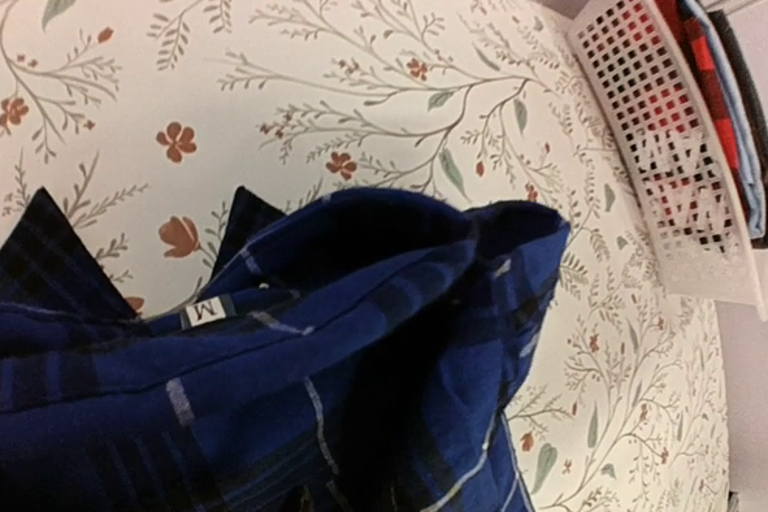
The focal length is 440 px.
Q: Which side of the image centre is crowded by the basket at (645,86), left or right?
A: right
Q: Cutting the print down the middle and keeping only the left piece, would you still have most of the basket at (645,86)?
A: no
